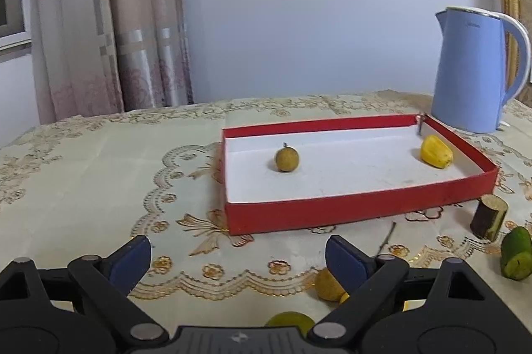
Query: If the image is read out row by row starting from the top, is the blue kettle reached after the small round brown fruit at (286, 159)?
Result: No.
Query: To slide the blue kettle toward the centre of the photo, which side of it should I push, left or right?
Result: Right.
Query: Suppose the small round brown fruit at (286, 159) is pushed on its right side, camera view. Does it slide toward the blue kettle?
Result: No.
